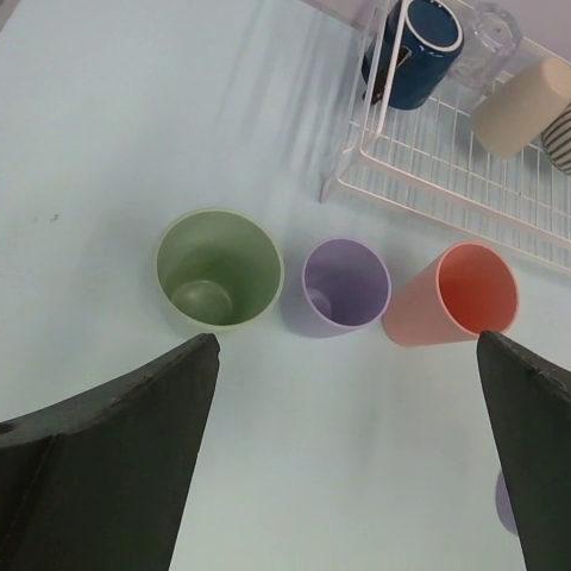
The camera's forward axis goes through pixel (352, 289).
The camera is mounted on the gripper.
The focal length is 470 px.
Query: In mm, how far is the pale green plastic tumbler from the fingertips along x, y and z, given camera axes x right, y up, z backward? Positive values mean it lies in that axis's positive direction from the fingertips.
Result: (-115, 34, -262)
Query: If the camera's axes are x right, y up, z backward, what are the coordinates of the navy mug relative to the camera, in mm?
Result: (81, 259, -467)
